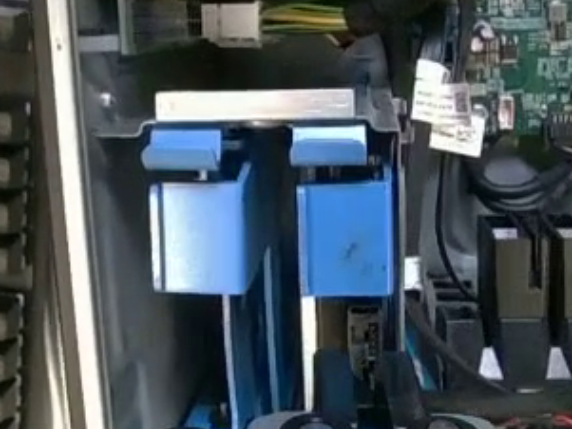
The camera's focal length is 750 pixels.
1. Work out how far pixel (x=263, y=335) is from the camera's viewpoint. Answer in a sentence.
From the lens, pixel (x=263, y=335) is about 22.7 cm away.
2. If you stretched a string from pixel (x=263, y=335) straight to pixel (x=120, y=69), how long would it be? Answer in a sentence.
The direct distance between pixel (x=263, y=335) and pixel (x=120, y=69) works out to 9.2 cm.
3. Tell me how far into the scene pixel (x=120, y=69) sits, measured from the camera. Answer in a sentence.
Pixel (x=120, y=69) is at a depth of 17.8 cm.
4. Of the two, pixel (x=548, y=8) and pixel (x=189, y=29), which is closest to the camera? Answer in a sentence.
From the camera's viewpoint, the closer of pixel (x=548, y=8) and pixel (x=189, y=29) is pixel (x=189, y=29).
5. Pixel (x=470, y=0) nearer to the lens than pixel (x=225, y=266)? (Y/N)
N.
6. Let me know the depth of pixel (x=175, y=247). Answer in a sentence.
Looking through the camera, pixel (x=175, y=247) is about 17.5 cm away.
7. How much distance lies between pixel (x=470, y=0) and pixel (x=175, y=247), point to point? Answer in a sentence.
The real-world distance between pixel (x=470, y=0) and pixel (x=175, y=247) is approximately 12.9 cm.
